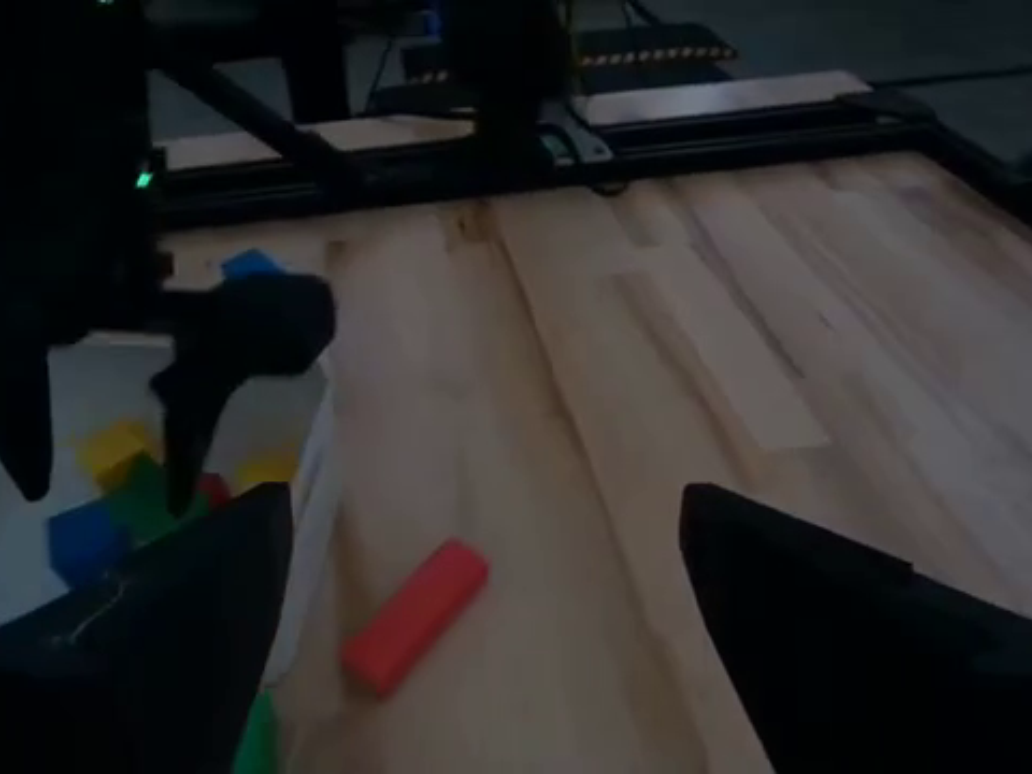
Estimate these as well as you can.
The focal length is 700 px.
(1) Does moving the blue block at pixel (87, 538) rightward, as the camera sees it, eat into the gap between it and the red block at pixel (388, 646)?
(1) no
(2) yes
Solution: 2
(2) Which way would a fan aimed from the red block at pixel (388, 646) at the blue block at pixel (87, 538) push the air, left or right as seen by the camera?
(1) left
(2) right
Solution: 1
